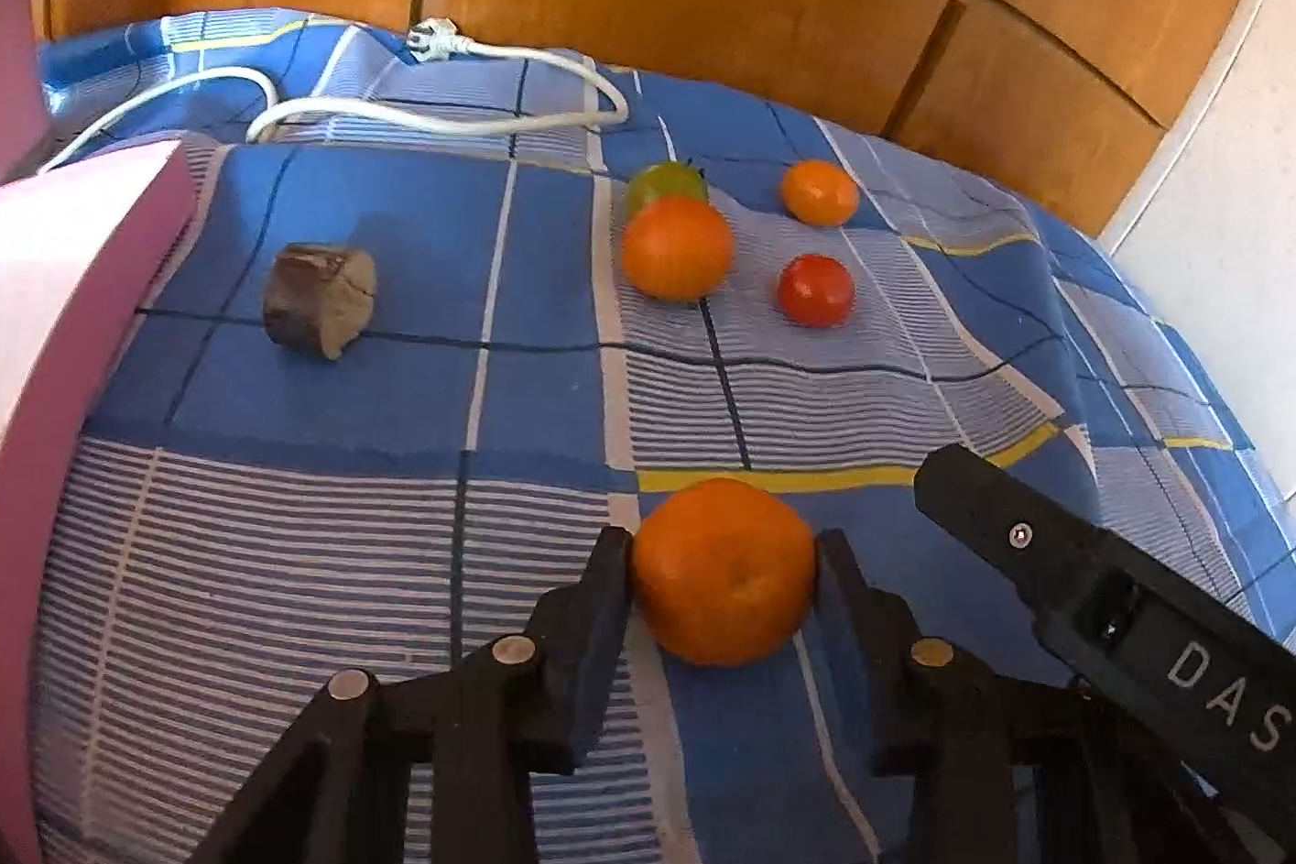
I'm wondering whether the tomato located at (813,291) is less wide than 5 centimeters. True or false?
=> true
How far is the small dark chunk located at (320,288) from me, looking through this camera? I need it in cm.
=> 12
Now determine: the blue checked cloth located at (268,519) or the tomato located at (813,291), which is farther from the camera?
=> tomato
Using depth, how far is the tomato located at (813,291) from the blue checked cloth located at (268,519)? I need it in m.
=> 0.19
